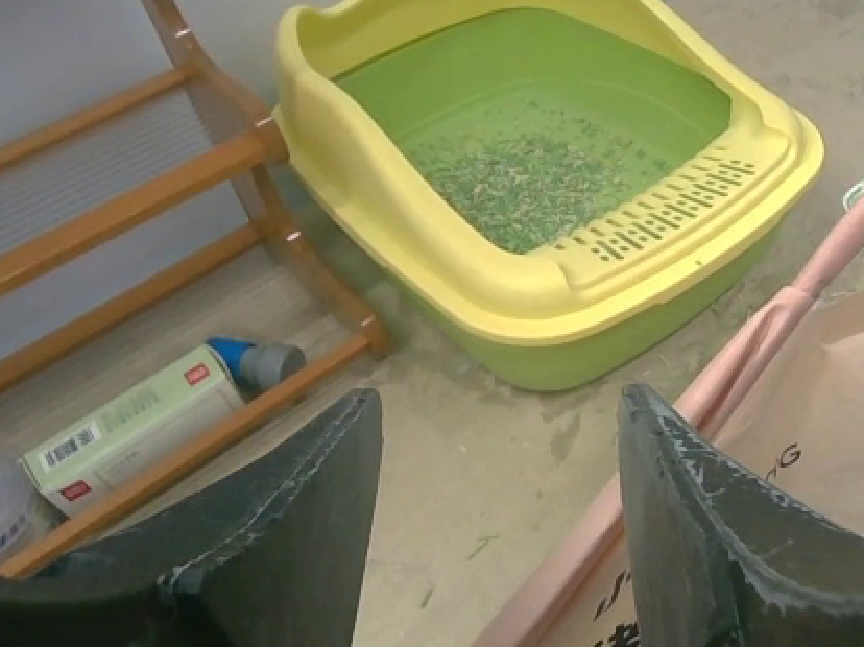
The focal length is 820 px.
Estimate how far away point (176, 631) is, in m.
0.060
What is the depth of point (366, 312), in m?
0.516
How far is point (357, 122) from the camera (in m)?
0.482
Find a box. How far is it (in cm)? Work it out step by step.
Pixel: (88, 458)
Opposite edges: (113, 399), (153, 463)
Span in the image = √((153 − 113)² + (463 − 399)²) = 75 px
True span ≈ 4.4 cm
Depth = focal length × true span ÷ span in the image = 820 × 4.4 ÷ 75 = 48.1 cm
